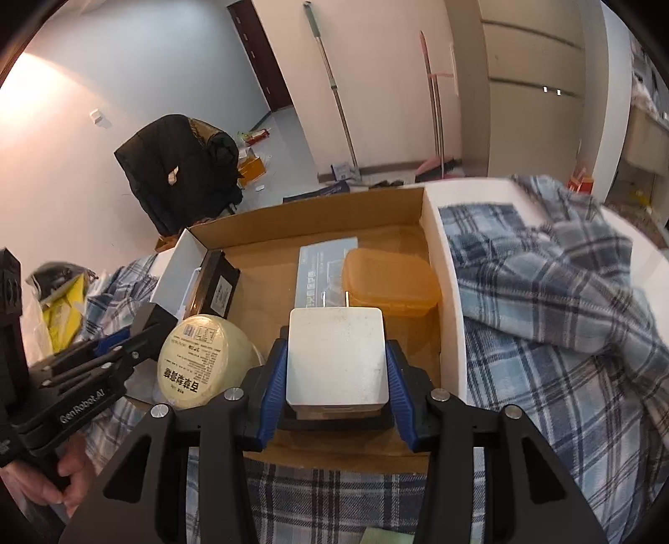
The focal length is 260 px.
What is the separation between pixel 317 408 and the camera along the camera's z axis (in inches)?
3.95

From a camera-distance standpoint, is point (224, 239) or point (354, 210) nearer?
point (354, 210)

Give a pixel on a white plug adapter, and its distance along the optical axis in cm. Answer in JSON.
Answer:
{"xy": [335, 356], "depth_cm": 10.8}

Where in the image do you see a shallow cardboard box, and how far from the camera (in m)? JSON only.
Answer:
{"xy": [318, 218], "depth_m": 0.212}

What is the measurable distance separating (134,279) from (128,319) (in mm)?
110

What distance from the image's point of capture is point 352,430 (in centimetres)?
13.4

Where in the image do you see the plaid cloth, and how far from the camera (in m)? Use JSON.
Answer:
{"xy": [552, 314], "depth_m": 0.121}

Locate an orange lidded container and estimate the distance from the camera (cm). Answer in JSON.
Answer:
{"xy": [389, 280], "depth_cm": 15.2}

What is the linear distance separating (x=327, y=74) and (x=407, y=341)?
1.430 metres

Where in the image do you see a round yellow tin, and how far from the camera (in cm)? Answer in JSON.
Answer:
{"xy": [201, 356], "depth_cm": 13.5}

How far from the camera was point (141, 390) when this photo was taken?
156 millimetres

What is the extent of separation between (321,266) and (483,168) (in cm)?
119.6

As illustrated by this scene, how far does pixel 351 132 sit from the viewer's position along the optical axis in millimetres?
1320

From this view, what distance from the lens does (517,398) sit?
11.7cm

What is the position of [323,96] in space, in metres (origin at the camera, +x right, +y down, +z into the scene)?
(-0.053, -1.005, 1.150)

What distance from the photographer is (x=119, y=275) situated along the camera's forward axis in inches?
12.77

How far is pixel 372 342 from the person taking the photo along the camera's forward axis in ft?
0.366

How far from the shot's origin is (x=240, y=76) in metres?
2.568

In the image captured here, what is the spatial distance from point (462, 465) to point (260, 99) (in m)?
4.356

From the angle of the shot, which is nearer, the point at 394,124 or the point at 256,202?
the point at 394,124

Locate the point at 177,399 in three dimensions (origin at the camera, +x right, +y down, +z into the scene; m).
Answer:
(-0.095, 0.073, 0.123)

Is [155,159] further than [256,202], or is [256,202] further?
[256,202]
